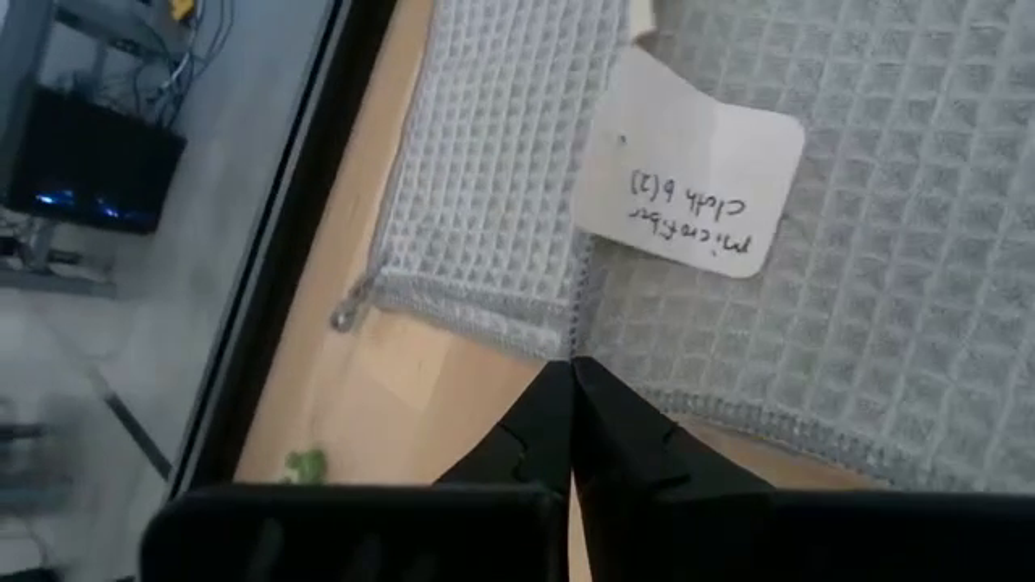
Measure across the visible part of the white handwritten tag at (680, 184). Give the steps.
True span: about 4.6 cm
Edges: (656, 254), (711, 97)
Span in the image = sqrt((711 - 656)^2 + (254 - 97)^2) = 166 px
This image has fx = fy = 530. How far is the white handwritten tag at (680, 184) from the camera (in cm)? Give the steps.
Distance = focal length * true span / span in the image = 530 * 4.6 / 166 = 14.7 cm
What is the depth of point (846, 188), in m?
0.13
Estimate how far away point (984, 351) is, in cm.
10.8
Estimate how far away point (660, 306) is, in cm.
14.8
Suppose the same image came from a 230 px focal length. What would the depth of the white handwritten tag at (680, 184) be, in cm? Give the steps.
Distance = focal length * true span / span in the image = 230 * 4.6 / 166 = 6.4 cm
